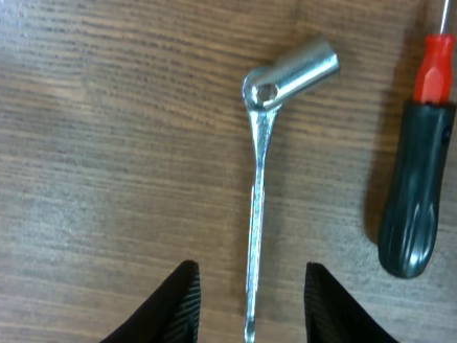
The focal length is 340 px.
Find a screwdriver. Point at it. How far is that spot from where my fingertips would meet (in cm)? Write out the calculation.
Where the fingertips would meet: at (252, 278), depth ≈ 9.5 cm
Screwdriver: at (408, 231), depth ≈ 13.4 cm
Forward = object depth − fingertip depth = 13.4 − 9.5 = 3.9 cm
Right of the fingertips ≈ 6.2 cm
Down from the fingertips ≈ -0.4 cm
Straight-line distance = √(forward² + right² + down²) = √(3.9² + 6.2² + (-0.4)²) = 7.3 cm
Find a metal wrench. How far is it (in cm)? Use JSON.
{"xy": [303, 67], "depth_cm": 12.2}
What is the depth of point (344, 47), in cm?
13.0
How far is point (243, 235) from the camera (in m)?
0.157
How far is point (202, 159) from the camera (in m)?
0.144
